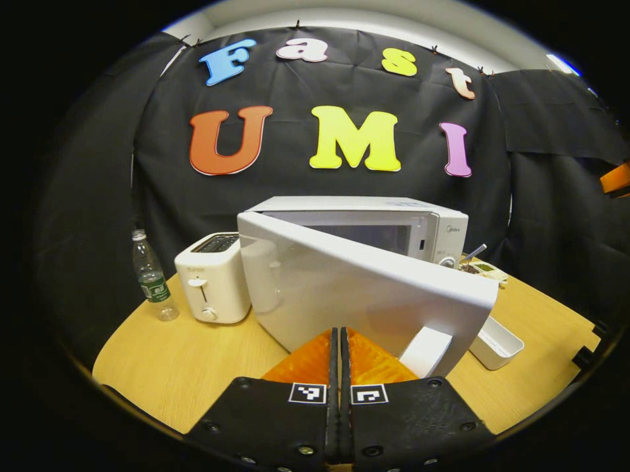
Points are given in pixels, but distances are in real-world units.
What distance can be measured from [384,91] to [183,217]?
937 mm

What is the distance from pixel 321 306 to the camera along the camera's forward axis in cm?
17.5

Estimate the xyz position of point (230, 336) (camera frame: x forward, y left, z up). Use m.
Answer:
(0.327, 0.166, -0.208)

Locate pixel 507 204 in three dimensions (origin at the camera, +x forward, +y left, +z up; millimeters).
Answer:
(753, -1008, 201)

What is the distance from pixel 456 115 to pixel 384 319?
105.4 centimetres

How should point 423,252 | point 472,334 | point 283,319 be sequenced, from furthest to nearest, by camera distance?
point 423,252 > point 283,319 > point 472,334

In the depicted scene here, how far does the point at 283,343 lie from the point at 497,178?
3.845 ft

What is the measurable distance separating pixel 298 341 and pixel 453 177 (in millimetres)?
883

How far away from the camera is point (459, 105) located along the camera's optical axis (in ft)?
2.081

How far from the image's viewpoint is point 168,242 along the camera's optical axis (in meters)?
0.654

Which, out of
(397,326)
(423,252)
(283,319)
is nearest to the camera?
(397,326)

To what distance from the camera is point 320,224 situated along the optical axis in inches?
12.65

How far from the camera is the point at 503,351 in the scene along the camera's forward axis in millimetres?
192

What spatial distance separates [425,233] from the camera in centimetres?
34.2

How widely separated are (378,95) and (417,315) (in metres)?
0.888

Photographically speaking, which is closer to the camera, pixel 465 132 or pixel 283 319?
pixel 283 319

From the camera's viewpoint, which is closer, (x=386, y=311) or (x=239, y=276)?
(x=386, y=311)

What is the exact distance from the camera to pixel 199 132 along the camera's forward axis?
58.0 cm

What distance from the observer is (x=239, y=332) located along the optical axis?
34.2 cm

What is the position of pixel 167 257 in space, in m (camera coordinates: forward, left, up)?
(0.660, 0.575, -0.090)

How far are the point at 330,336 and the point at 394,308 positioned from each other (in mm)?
48

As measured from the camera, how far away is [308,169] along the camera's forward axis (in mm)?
678

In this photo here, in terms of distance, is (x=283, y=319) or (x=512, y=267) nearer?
(x=283, y=319)
